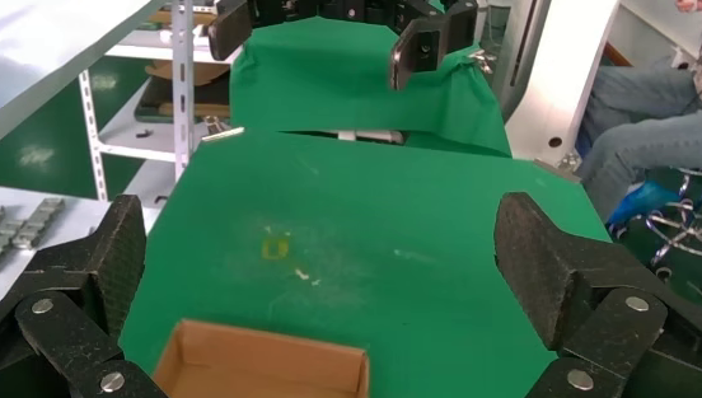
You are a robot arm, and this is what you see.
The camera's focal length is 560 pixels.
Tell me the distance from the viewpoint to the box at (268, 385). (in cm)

52.1

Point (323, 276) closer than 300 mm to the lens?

Nope.

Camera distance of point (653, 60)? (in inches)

120.8

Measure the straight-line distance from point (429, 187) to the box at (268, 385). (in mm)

411

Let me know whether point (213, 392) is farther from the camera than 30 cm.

Yep.

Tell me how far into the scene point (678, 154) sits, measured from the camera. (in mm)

1693

